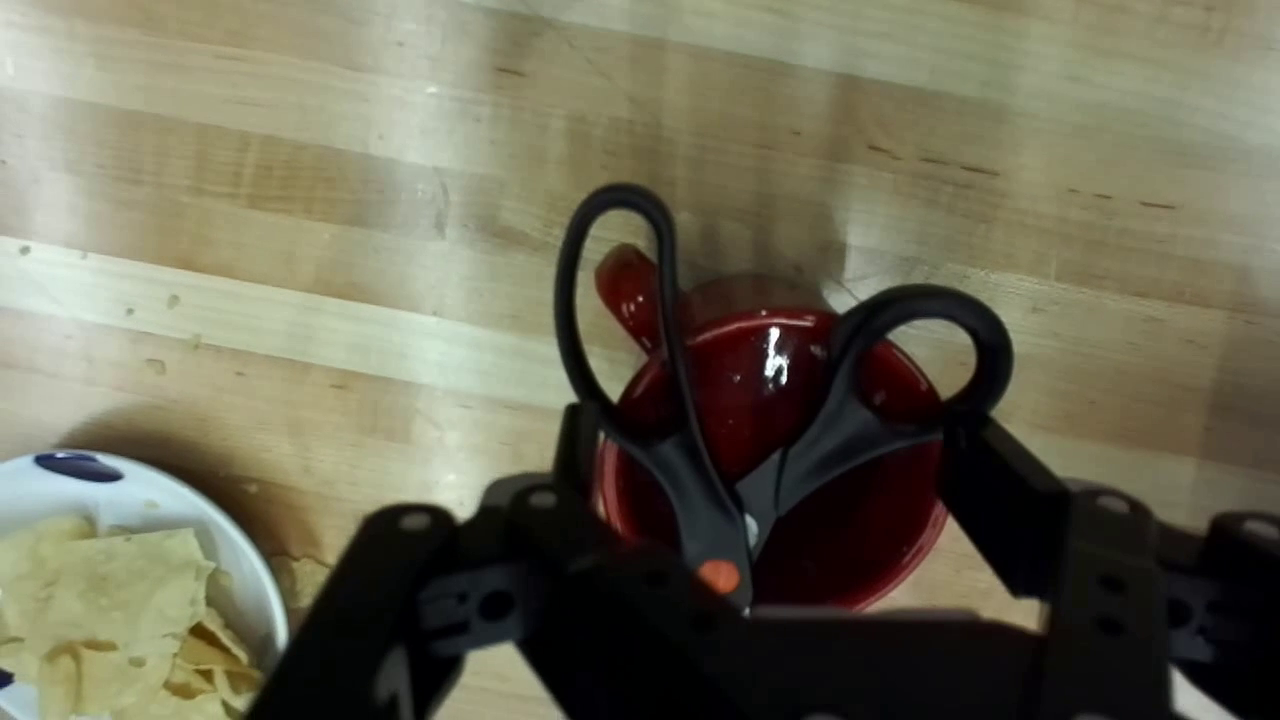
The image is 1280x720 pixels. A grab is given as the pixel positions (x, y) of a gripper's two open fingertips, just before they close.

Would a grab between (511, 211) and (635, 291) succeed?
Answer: Yes

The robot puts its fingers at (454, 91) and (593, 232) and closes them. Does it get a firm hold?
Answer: No

